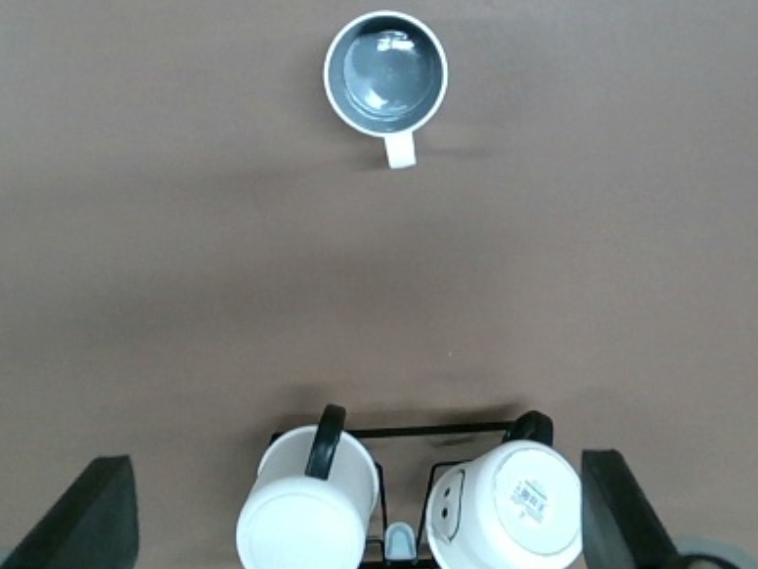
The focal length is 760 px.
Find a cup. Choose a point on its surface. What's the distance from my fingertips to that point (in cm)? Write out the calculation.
Where the fingertips would meet: at (359, 466), depth: about 16.4 cm
Cup: at (311, 501), depth: about 50.0 cm
Ahead = object depth - fingertip depth = 50.0 - 16.4 = 33.6 cm
Right of the fingertips: about -5.4 cm
Down from the fingertips: about 14.6 cm
Straight-line distance = sqrt(ahead^2 + right^2 + down^2) = sqrt(33.6^2 + (-5.4)^2 + 14.6^2) = 37.0 cm
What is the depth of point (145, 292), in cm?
63.0
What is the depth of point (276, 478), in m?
0.530
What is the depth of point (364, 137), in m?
0.603
